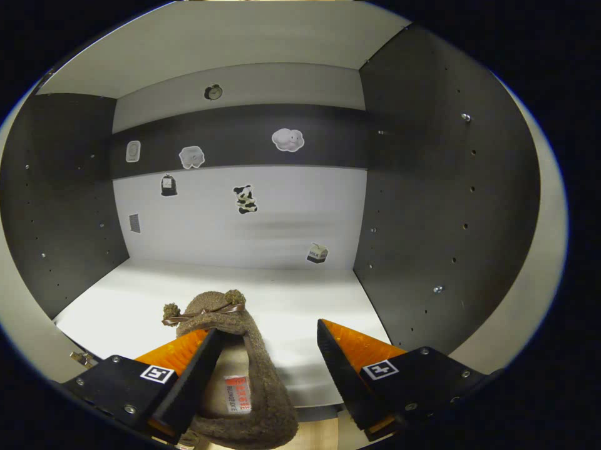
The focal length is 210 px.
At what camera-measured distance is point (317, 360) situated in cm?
17.9

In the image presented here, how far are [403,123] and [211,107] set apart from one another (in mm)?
291

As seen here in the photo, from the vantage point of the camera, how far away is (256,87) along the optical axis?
25.2 cm

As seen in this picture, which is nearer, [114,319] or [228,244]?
[114,319]

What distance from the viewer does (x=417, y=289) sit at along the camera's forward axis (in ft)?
0.57

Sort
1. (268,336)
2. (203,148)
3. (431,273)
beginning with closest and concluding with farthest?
1. (431,273)
2. (268,336)
3. (203,148)

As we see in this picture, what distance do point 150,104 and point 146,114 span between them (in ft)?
0.09

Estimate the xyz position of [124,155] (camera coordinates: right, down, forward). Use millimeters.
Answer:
(-336, -163, 255)

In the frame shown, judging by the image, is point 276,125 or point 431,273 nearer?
point 431,273

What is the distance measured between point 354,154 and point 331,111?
9.2cm

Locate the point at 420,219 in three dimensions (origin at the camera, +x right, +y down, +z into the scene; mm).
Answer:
(127, -8, 183)

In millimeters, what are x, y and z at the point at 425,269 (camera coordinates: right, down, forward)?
(127, 47, 167)

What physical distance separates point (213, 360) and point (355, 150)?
0.36m

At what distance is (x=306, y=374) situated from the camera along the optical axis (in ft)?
0.52

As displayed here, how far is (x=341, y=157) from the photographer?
31.3 cm

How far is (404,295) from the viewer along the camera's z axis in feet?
0.65

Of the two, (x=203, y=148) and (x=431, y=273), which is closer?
(x=431, y=273)

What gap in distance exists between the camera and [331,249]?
0.38 metres

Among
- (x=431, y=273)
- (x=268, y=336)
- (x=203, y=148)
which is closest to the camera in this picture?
(x=431, y=273)

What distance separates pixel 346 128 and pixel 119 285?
20.56 inches

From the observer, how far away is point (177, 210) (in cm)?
31.8

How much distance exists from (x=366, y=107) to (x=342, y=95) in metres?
0.04

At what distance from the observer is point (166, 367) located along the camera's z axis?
6.0 cm
